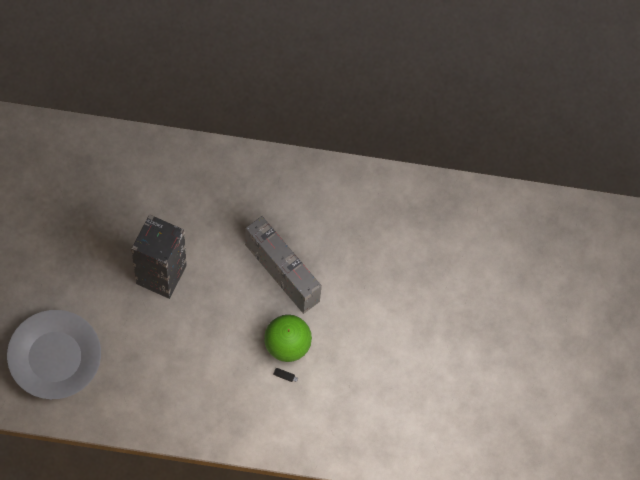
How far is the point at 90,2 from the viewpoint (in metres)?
4.484

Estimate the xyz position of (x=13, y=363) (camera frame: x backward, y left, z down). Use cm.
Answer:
(-353.3, 53.0, 21.4)

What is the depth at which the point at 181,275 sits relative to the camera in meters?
3.616

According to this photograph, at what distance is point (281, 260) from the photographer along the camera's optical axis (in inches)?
139.44

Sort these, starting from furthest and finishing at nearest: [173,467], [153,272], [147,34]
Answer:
[147,34] → [173,467] → [153,272]

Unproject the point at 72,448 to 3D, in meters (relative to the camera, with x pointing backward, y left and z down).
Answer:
(-4.131, 0.501, 0.422)

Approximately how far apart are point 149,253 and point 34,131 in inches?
16.42

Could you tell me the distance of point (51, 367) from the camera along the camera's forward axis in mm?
3546

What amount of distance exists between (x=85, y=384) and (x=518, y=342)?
761 mm

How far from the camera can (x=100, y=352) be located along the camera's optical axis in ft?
11.625

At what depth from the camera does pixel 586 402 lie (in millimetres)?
3565

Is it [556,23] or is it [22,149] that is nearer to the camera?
[22,149]

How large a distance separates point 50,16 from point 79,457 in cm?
99.6

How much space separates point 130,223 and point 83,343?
240 millimetres

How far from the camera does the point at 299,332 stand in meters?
3.513

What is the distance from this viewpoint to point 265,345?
354.2 cm

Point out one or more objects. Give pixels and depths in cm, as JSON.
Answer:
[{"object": "plate", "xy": [54, 354], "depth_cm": 355.4}]
